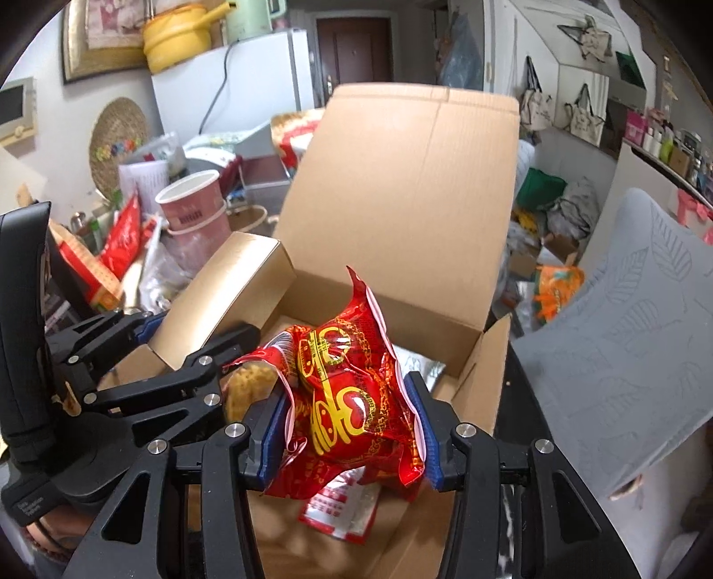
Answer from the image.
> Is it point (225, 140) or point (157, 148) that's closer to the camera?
point (157, 148)
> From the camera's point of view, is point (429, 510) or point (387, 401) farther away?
point (429, 510)
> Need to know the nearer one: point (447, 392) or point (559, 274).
point (447, 392)
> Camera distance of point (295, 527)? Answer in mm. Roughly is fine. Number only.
176
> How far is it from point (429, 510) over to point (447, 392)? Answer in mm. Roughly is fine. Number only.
142
